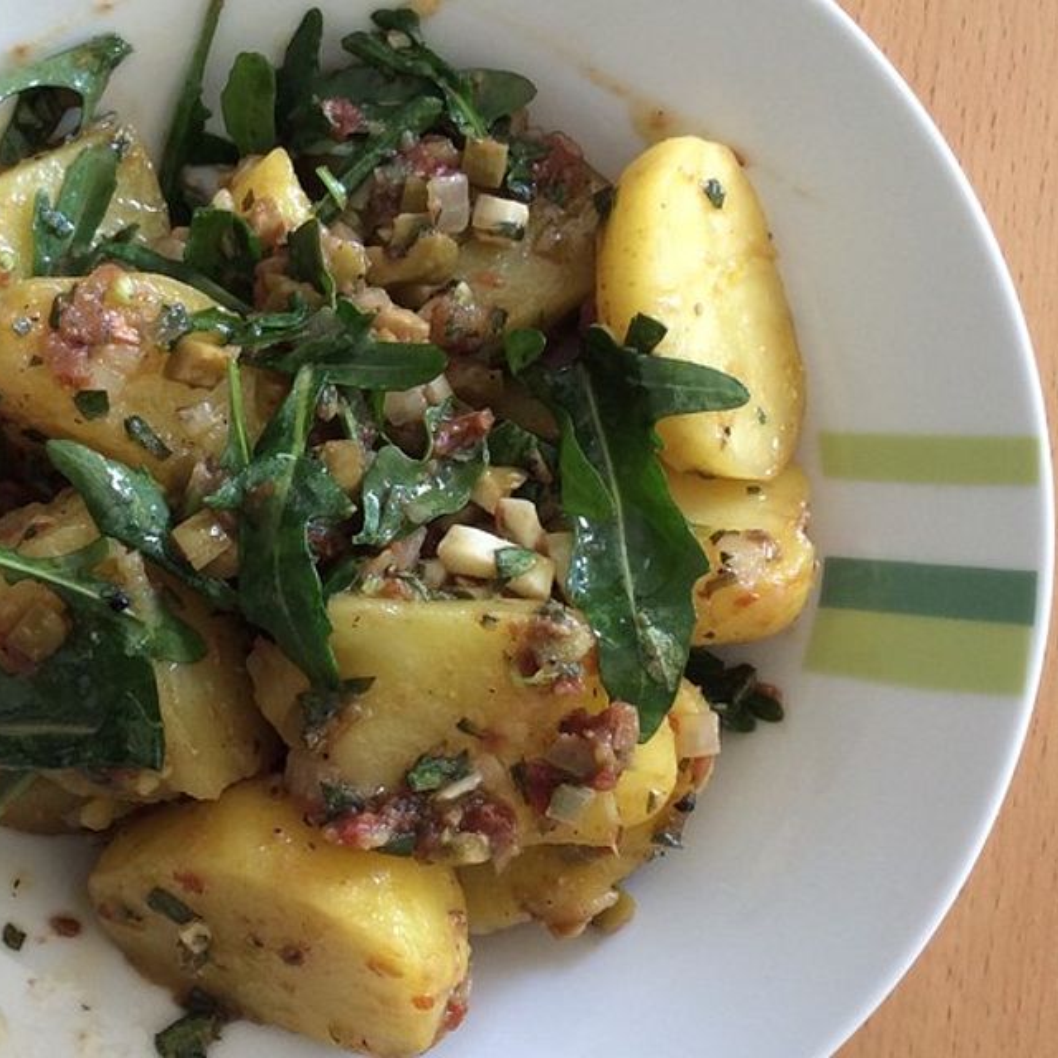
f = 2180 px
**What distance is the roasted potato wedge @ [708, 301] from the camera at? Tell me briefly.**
It's roughly 13.4 in from the lens.

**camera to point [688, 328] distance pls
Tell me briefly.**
Its depth is about 13.3 in.

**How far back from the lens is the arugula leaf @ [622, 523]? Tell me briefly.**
Somewhere near 13.1 in.

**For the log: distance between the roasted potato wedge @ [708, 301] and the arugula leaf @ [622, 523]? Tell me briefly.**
About 1.5 in, straight-line.

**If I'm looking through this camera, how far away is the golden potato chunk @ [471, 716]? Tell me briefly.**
Roughly 12.5 in from the viewpoint.

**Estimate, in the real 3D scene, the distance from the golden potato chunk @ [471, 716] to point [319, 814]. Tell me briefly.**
1.1 in or so.

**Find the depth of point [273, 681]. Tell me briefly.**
Point [273, 681] sits about 12.9 in away.

